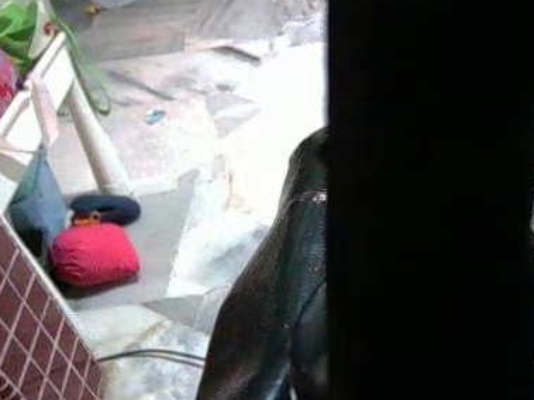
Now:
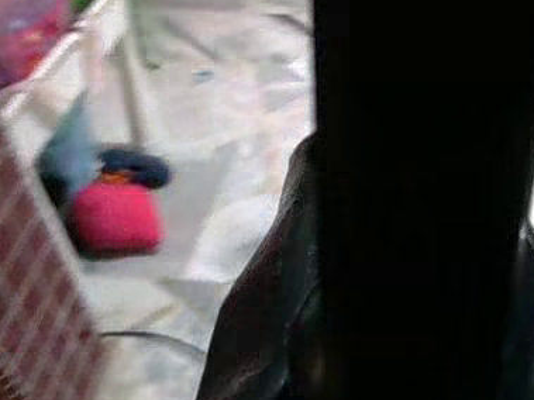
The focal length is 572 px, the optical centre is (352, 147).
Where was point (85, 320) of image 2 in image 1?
[81, 348]
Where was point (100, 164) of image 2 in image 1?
[69, 212]
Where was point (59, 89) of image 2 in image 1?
[19, 143]
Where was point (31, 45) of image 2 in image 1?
out of view
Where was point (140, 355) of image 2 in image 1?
[137, 370]
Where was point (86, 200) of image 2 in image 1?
[63, 245]
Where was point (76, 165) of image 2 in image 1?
[47, 216]
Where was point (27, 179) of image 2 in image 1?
[2, 223]
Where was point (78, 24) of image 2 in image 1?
[27, 83]
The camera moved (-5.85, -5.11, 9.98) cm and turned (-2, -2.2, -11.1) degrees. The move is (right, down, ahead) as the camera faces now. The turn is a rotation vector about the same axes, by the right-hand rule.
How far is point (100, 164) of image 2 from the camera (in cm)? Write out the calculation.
Same point in image 1: (69, 212)
Lens distortion: small
With the camera's turn undone = (69, 212) rotated by (2, 2.2, 11.1) degrees = (91, 139)
Disparity in y = 139 − 164 = -25 px
Pixels from centre = 139 − 147 = -8 px
Depth = (focal length × move down − pixels from centre × move ahead) ÷ disparity = (572 × (-5.11) − (-8) × 9.98) ÷ (-25) = (-2922.92 − (-79.84)) ÷ (-25) = -2843.08 ÷ (-25) = 113.7 cm
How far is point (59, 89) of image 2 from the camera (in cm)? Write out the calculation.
Same point in image 1: (19, 143)
Lens distortion: small
With the camera's turn undone = (19, 143) rotated by (2, 2.2, 11.1) degrees = (56, 63)
Disparity in y = 63 − 89 = -26 px
Pixels from centre = 63 − 147 = -84 px
Depth = (focal length × move down − pixels from centre × move ahead) ÷ disparity = (572 × (-5.11) − (-84) × 9.98) ÷ (-26) = (-2922.92 − (-838.32)) ÷ (-26) = -2084.6 ÷ (-26) = 80.2 cm
